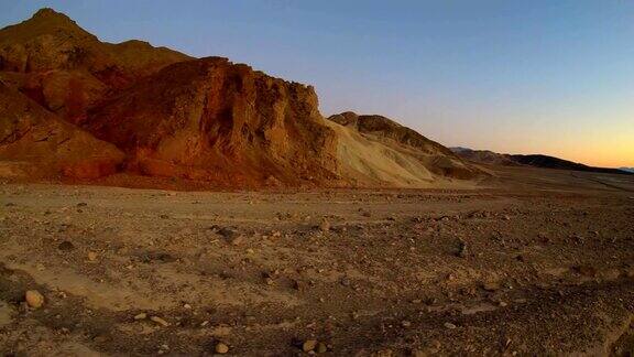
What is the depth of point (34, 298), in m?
6.04
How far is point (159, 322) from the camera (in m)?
5.88
